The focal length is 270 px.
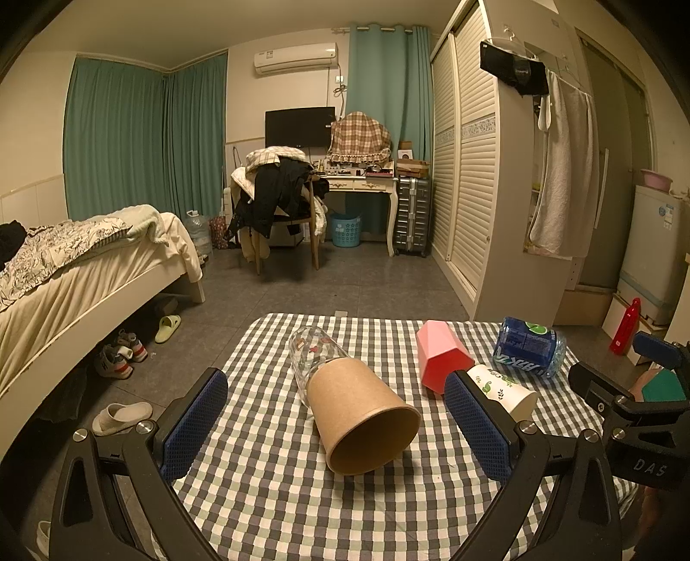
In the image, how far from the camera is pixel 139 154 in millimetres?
2157

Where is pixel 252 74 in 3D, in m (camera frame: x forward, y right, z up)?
(2.092, -0.934, 2.479)

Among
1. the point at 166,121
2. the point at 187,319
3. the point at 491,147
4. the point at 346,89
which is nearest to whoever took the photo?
the point at 491,147

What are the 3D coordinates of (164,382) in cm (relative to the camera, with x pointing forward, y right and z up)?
(92.5, -73.3, -37.4)

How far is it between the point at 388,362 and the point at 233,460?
0.778ft

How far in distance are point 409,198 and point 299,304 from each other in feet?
4.413

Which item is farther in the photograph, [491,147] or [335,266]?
[335,266]

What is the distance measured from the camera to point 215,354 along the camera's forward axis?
3.704 ft

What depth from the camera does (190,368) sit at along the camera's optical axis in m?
1.028

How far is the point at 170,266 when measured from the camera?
1.211 meters

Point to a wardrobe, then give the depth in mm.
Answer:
(475, 181), 1387 mm

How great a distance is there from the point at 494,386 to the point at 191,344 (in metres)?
1.309

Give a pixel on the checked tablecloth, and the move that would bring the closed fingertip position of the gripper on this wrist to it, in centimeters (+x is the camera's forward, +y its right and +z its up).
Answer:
[268,483], offset (6.1, -6.1, -13.7)

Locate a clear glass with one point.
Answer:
(311,350)

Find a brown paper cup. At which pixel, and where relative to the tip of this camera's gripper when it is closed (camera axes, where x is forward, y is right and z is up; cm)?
(360, 414), offset (5.1, 1.9, -5.3)

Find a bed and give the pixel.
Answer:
(65, 276)

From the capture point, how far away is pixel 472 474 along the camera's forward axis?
191mm

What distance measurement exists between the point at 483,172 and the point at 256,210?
1.386 meters

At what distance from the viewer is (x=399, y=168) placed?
6.915ft

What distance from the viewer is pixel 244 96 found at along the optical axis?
2233 millimetres

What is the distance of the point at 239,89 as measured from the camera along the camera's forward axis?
219.8cm

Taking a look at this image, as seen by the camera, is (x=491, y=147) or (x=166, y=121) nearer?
(x=491, y=147)
